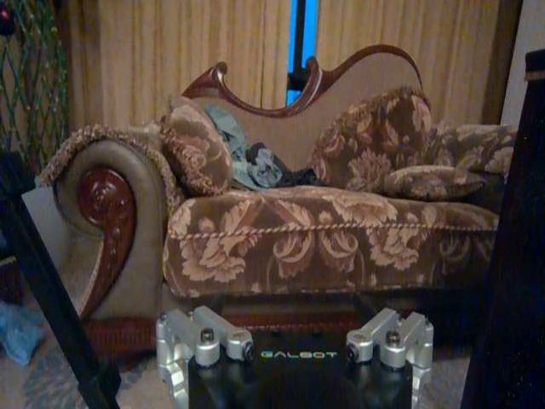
the spot at pixel (x=125, y=53) camera distance: 79.7 inches
distance camera to the spot at pixel (x=463, y=367): 42.6 inches
nearer of the spot at pixel (x=456, y=149) and the spot at pixel (x=457, y=379): the spot at pixel (x=457, y=379)
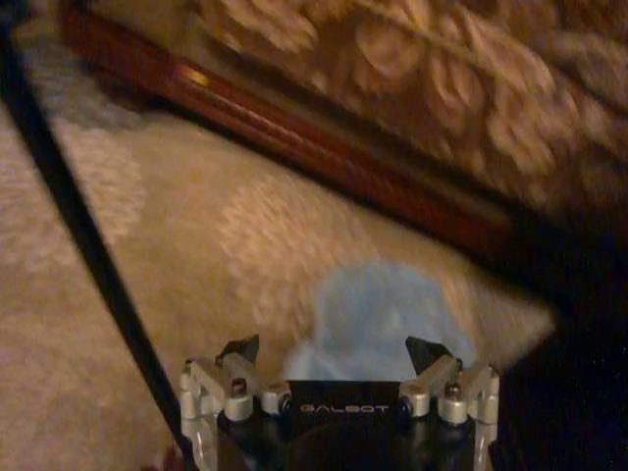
the spot at pixel (x=497, y=87) camera distance: 27.0 inches
distance camera to the spot at pixel (x=138, y=444): 17.7 inches
nearer of the spot at pixel (x=303, y=279) and the spot at pixel (x=206, y=147): the spot at pixel (x=303, y=279)
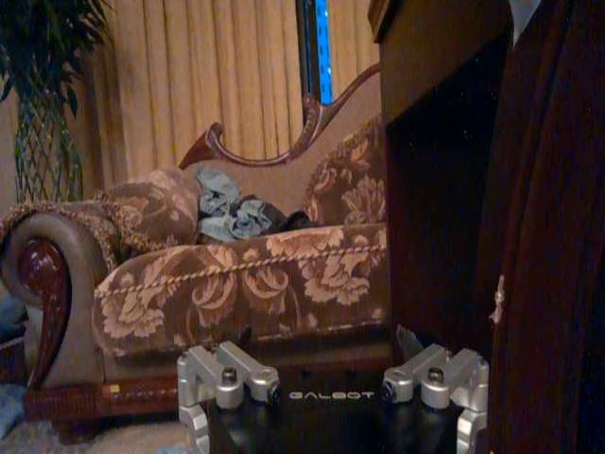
the spot at pixel (x=244, y=180) camera distance: 69.9 inches
distance camera to the spot at pixel (x=240, y=50): 89.0 inches
nearer of the spot at pixel (x=239, y=165) and the spot at pixel (x=356, y=57): the spot at pixel (x=239, y=165)
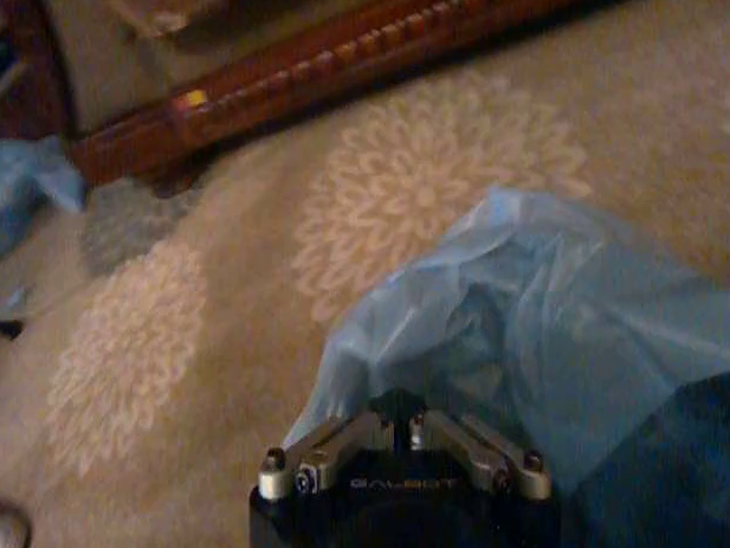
the spot at pixel (x=251, y=191) camera distance: 29.8 inches
distance camera to the spot at pixel (x=172, y=443): 21.9 inches
nearer of the spot at pixel (x=38, y=130) and the spot at pixel (x=244, y=120): the spot at pixel (x=244, y=120)
